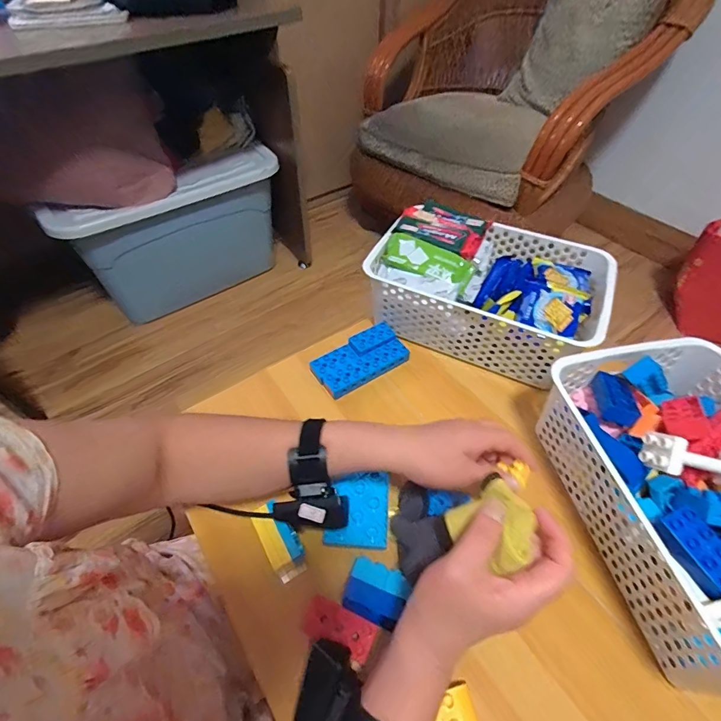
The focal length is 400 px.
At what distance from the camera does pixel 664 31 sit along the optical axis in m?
1.10

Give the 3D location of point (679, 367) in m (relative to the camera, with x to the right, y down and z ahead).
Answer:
(0.377, 0.009, 0.476)

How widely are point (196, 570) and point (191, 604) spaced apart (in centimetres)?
3.4

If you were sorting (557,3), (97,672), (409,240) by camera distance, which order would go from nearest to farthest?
(97,672), (409,240), (557,3)

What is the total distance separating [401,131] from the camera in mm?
1348

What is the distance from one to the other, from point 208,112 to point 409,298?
973 millimetres

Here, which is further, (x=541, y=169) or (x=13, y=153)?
(x=541, y=169)

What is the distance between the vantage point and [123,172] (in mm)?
945

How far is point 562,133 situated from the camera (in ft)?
3.41

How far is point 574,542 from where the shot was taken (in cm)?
42.6

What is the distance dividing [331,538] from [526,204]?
1.11 m

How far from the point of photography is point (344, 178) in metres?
1.77

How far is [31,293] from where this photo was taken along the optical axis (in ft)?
4.04

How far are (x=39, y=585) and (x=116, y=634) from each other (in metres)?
0.06

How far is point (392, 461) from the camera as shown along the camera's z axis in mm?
376

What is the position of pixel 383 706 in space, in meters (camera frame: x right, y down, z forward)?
(0.016, 0.242, 0.281)

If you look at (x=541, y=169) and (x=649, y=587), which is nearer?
(x=649, y=587)

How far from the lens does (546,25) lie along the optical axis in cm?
143.5

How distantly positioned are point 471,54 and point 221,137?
1.06 meters

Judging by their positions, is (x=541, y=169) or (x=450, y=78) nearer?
(x=541, y=169)

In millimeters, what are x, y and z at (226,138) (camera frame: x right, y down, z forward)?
(-410, -679, 1228)

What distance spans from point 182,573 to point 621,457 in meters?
0.48

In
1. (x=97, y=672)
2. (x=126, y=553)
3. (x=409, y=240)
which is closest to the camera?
(x=97, y=672)
